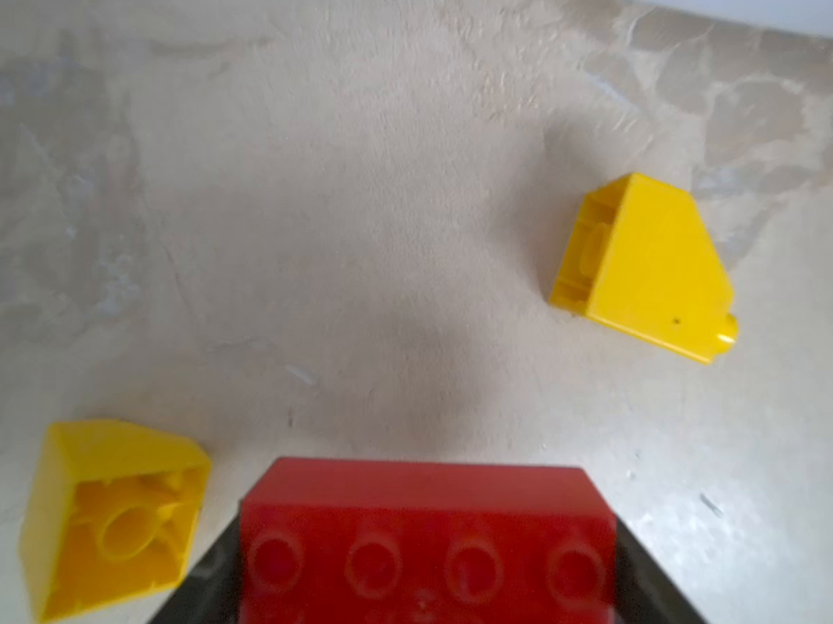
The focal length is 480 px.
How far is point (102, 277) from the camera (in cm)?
13.5
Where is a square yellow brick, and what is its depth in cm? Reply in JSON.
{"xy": [117, 488], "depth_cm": 11.3}
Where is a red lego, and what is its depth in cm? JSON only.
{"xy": [431, 577], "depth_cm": 7.8}
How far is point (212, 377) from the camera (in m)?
0.134
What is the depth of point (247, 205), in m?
0.135
